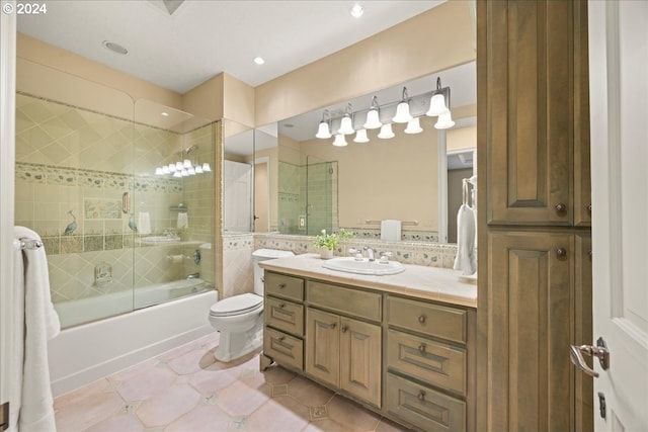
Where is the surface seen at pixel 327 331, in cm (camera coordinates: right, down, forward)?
(2, 72, 159)

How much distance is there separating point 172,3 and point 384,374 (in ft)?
9.35

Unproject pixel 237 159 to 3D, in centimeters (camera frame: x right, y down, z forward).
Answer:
(-99, -65, 290)

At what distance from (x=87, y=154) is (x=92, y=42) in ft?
3.17

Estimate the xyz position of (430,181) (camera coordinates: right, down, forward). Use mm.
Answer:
(784, -253, 1861)

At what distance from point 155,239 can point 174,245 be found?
7.9 inches

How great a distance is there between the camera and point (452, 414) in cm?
120

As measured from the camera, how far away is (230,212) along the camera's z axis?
9.32ft

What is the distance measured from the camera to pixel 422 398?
1.27 m

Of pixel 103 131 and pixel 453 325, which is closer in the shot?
pixel 453 325

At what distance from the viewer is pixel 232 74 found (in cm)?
274

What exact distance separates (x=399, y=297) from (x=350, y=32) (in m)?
2.10

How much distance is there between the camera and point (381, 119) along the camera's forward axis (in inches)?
83.0

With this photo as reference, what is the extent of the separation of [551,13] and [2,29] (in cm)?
160

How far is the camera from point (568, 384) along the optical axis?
90 centimetres

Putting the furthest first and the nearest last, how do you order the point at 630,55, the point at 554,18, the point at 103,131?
the point at 103,131 → the point at 554,18 → the point at 630,55

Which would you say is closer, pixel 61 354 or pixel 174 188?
pixel 61 354

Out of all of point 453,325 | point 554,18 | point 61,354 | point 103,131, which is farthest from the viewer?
point 103,131

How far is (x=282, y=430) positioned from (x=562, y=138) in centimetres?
190

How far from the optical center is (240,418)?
1.50 metres

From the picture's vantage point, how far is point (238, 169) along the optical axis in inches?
115

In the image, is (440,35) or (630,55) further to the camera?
(440,35)

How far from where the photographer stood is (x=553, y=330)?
0.91 metres
